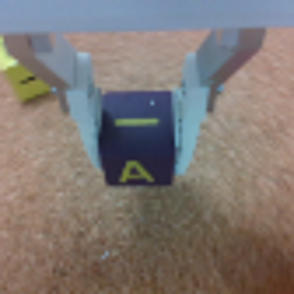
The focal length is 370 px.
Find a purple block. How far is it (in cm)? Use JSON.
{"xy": [138, 138], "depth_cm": 17.1}
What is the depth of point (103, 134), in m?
0.173
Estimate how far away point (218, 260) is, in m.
0.207
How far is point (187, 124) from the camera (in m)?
0.168
